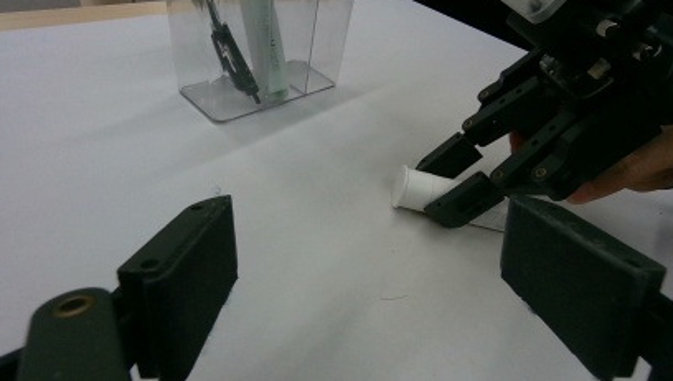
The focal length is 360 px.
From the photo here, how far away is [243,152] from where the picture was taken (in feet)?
0.792

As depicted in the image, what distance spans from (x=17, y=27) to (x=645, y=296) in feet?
1.637

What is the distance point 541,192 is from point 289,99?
200 millimetres

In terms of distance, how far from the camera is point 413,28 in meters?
0.497

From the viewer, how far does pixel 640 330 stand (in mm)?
64

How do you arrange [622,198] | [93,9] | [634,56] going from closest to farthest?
1. [634,56]
2. [622,198]
3. [93,9]

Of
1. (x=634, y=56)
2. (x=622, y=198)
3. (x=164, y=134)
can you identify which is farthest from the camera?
(x=622, y=198)

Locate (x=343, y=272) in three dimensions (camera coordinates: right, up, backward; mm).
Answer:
(4, -43, -186)

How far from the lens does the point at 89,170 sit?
0.207 m

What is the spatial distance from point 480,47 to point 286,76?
0.337 meters

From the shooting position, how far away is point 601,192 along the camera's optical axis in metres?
0.192

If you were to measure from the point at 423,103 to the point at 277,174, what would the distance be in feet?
0.581

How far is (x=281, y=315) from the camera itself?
16.3 cm

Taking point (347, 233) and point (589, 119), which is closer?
point (589, 119)

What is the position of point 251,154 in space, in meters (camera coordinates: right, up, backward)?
(-0.057, 0.024, -0.242)

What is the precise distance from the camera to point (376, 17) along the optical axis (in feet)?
1.658

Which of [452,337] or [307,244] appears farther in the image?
[307,244]

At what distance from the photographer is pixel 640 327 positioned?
6.4cm

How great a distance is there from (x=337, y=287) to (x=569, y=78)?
15.5 cm

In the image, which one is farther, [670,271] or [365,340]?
[670,271]

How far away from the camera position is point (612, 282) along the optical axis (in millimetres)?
66

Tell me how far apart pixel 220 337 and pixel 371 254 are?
0.285 ft

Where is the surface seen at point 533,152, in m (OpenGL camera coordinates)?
(0.097, 0.019, -0.175)
